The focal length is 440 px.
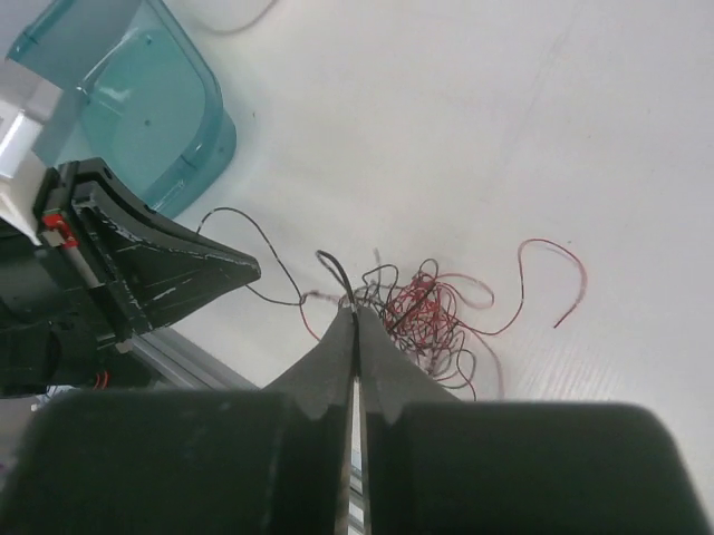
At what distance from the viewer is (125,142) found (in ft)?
1.978

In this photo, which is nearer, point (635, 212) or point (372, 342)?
point (372, 342)

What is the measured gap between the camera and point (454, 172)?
0.441 m

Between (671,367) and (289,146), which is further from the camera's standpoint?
(289,146)

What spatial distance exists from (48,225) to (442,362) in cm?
31.6

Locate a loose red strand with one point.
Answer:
(581, 275)

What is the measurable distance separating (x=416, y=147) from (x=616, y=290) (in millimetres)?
233

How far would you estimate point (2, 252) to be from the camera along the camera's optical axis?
22.0cm

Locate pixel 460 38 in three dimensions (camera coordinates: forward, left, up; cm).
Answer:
(47.5, -10.9, 24.7)

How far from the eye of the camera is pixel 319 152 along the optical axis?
0.494m

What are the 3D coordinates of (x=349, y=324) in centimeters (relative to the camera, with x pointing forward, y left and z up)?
(12.9, 0.3, -1.7)

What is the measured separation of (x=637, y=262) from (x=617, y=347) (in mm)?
76

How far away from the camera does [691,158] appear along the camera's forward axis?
383mm

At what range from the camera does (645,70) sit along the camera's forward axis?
1.353ft

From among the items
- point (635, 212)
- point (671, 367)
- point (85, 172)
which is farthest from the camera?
point (635, 212)

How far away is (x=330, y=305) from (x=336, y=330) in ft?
1.071

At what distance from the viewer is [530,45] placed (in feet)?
1.478

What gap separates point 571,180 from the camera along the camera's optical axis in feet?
1.333
